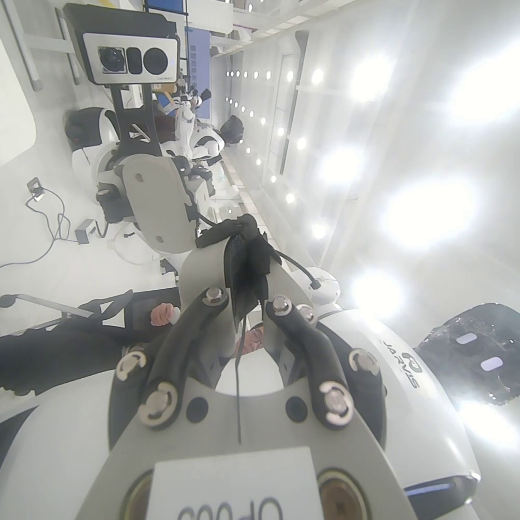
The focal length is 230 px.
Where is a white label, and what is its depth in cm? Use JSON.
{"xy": [273, 485], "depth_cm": 4.9}
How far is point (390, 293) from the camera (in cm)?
383.6
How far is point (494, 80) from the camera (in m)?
2.449
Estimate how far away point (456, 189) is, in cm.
283.7
